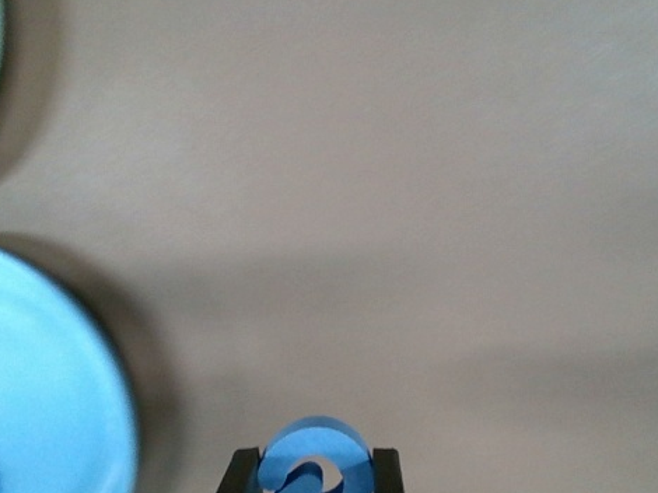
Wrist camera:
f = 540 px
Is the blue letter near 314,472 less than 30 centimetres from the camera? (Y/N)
Y
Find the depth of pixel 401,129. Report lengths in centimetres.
Around 25.1 centimetres.
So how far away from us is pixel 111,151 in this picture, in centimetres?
Roughly 27.7 centimetres from the viewpoint.
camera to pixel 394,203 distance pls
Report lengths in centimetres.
25.5 centimetres from the camera.
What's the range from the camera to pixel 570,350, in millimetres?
It's roughly 248 millimetres from the lens.
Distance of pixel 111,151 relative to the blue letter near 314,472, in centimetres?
~20.1 centimetres
